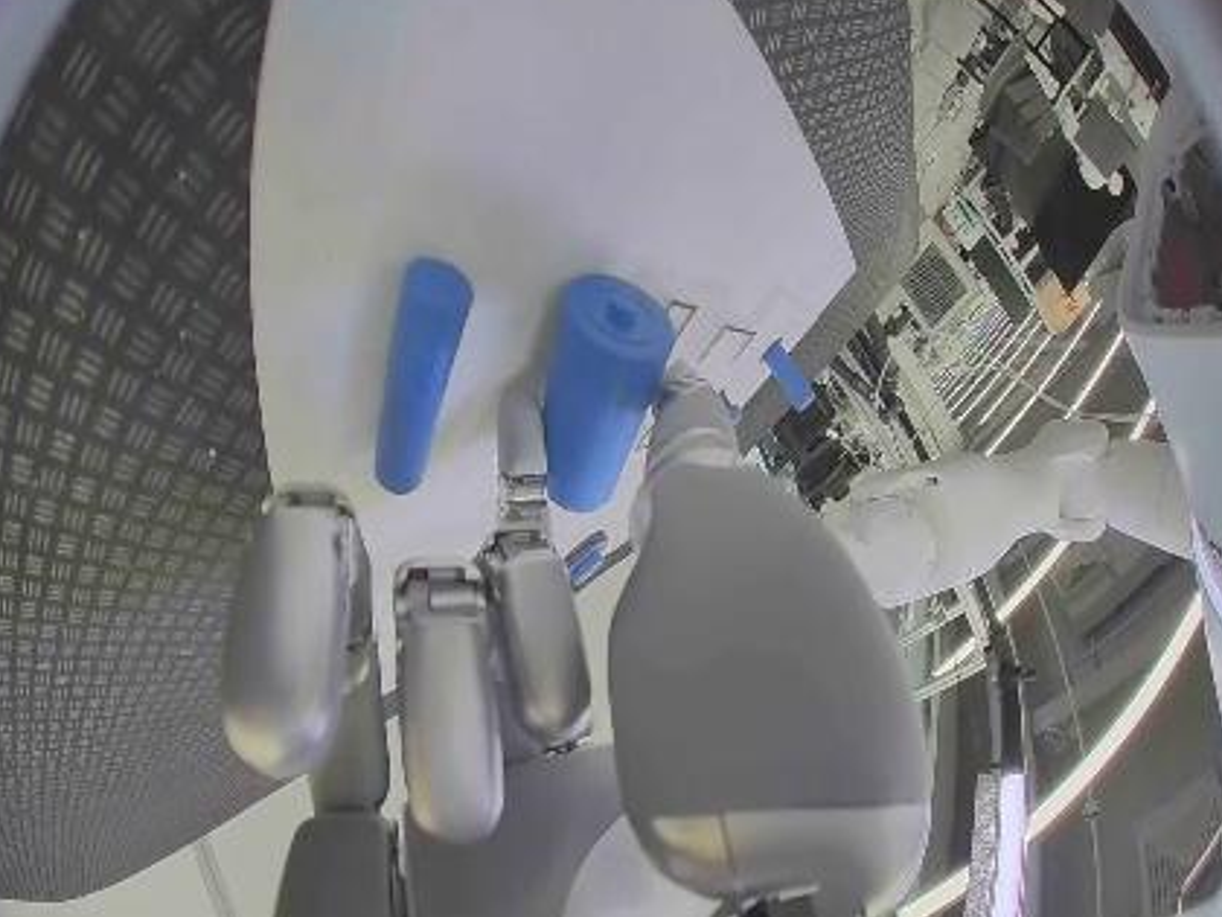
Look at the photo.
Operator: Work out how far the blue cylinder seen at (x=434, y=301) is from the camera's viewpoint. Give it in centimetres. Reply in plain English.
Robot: The z-distance from the camera to the blue cylinder seen at (x=434, y=301) is 6 centimetres.
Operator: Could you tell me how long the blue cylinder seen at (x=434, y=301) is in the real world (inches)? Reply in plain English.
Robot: Physically, the blue cylinder seen at (x=434, y=301) is about 2 inches in length.
